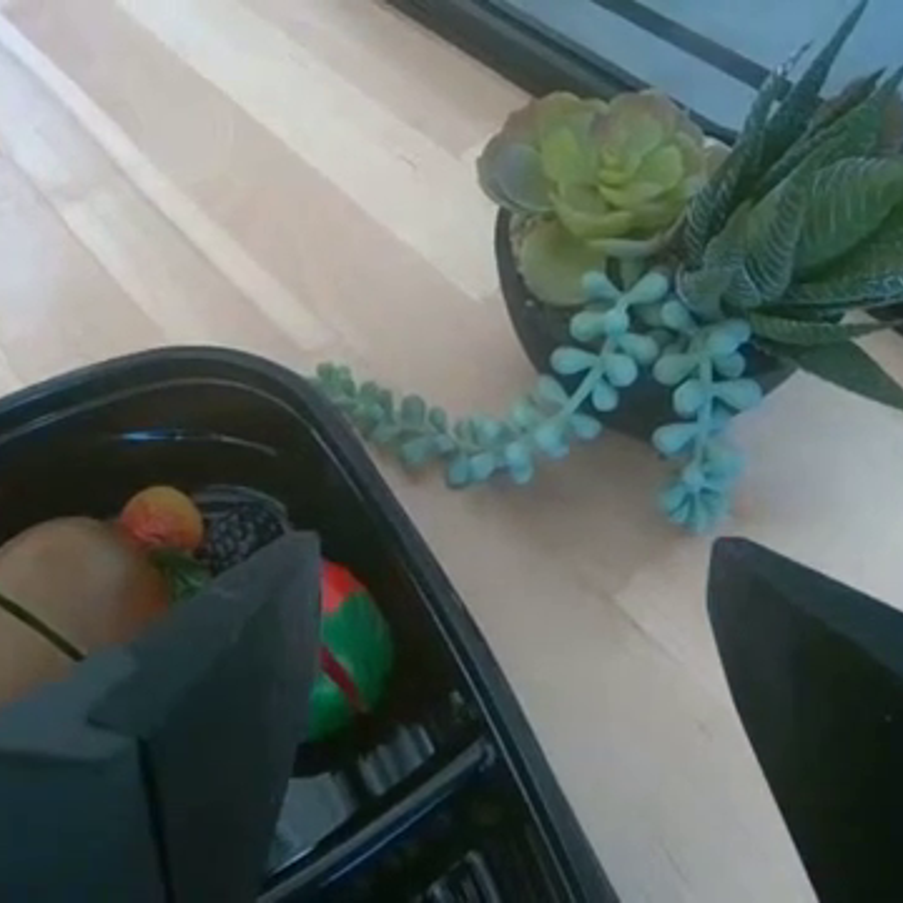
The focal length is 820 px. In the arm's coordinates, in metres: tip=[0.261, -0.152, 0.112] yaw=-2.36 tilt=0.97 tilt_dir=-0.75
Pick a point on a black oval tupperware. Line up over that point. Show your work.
Black oval tupperware: pixel (425, 806)
Going straight down, the gripper lands at: (516, 742)
Offset right in the image ≈ -0.020 m
Offset up in the image ≈ -0.010 m
Image right, in the arm's axes = (cos(yaw), sin(yaw)) = (cos(-2.36), sin(-2.36)) = (-0.710, -0.704)
Image up, in the arm's axes = (-sin(yaw), cos(yaw)) = (0.704, -0.710)
Move = offset right * image right + offset up * image up = -0.020 * (-0.710, -0.704) + (-0.010) * (0.704, -0.710) = (0.007, 0.021) m
Goal = tip + move = (0.261, -0.152) + (0.007, 0.021) = (0.268, -0.131) m
Length of the move = sqrt(0.007^2 + 0.021^2) = 0.022 m
Lined up to begin with (within 0.02 m)? 0.022 >= 0.02, so no
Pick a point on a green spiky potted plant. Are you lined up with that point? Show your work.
Green spiky potted plant: pixel (703, 259)
Going straight down, the gripper lands at: (516, 742)
Offset right in the image ≈ 0.050 m
Offset up in the image ≈ 0.106 m
Image right, in the arm's axes = (cos(yaw), sin(yaw)) = (cos(-2.36), sin(-2.36)) = (-0.710, -0.704)
Image up, in the arm's axes = (-sin(yaw), cos(yaw)) = (0.704, -0.710)
Move = offset right * image right + offset up * image up = 0.050 * (-0.710, -0.704) + 0.106 * (0.704, -0.710) = (0.039, -0.110) m
Goal = tip + move = (0.261, -0.152) + (0.039, -0.110) = (0.300, -0.262) m
Length of the move = sqrt(0.039^2 + (-0.110)^2) = 0.117 m
Lined up (within 0.02 m)? 0.117 >= 0.02, so no
